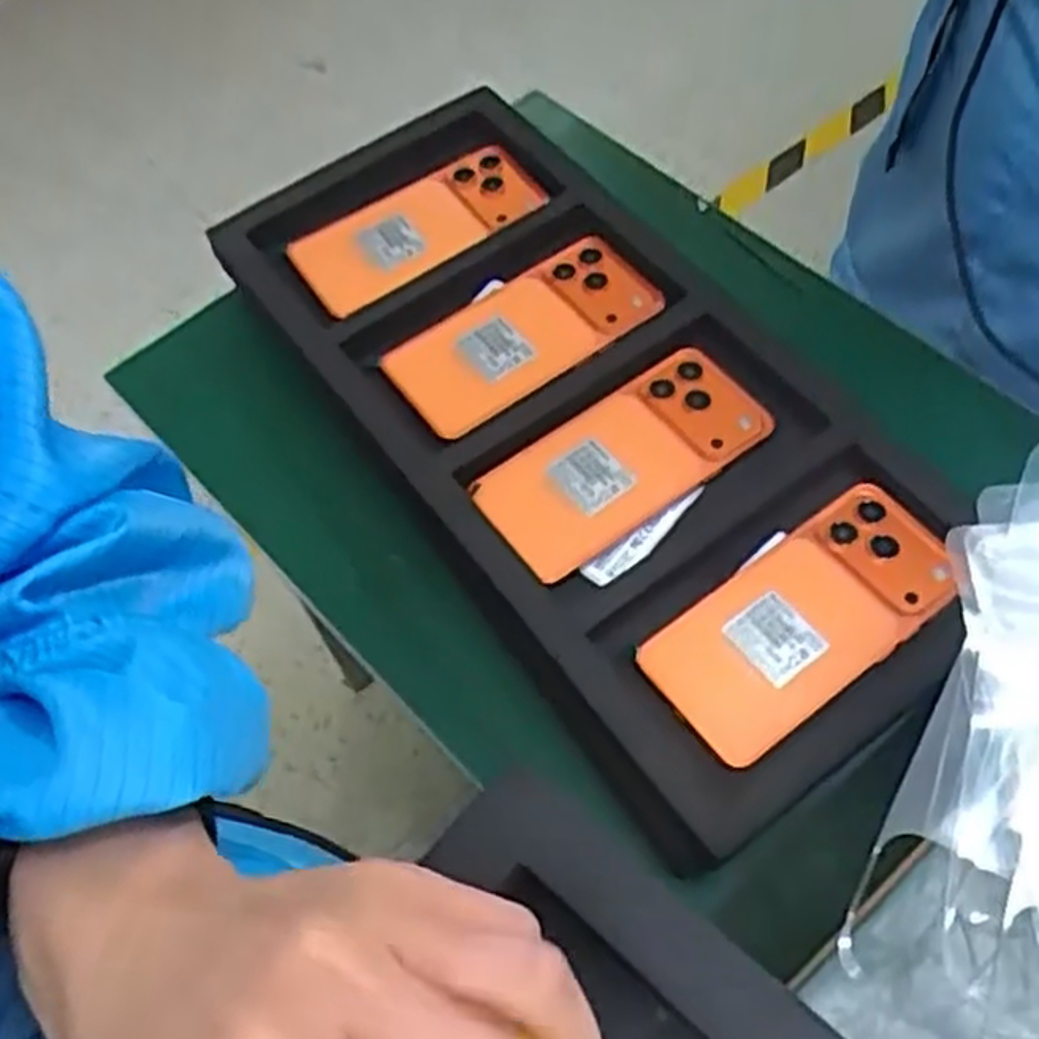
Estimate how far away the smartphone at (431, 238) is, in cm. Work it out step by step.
Edges: (307, 286), (524, 170)
Actual size parallel to the image plane ≈ 15.6 cm
Size in pixels = √((524 − 307)² + (286 − 170)²) = 246 px
Focal length ≈ 1020 px
Distance from the camera = focal length × actual size ÷ size in pixels = 1020 × 15.6 ÷ 246 = 64.7 cm
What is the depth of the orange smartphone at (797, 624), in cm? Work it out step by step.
Edges: (680, 715), (922, 524)
Actual size parallel to the image plane ≈ 15.1 cm
Size in pixels = √((922 − 680)² + (715 − 524)²) = 308 px
Distance from the camera = focal length × actual size ÷ size in pixels = 1020 × 15.1 ÷ 308 = 50.0 cm
